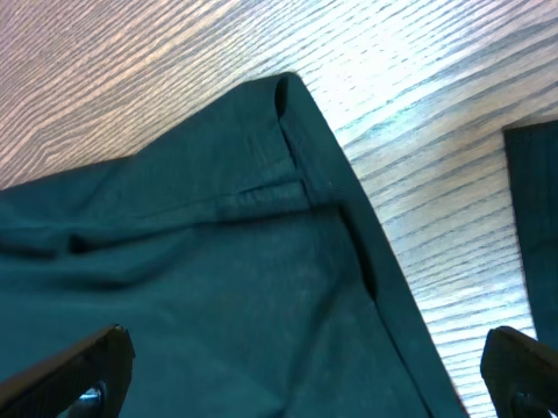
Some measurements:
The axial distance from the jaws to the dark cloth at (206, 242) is 155 mm.
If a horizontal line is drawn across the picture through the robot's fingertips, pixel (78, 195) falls above it.
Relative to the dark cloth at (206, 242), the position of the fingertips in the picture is lower.
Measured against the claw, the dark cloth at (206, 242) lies left.
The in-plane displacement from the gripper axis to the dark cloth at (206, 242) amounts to 71 mm to the left and 59 mm down.
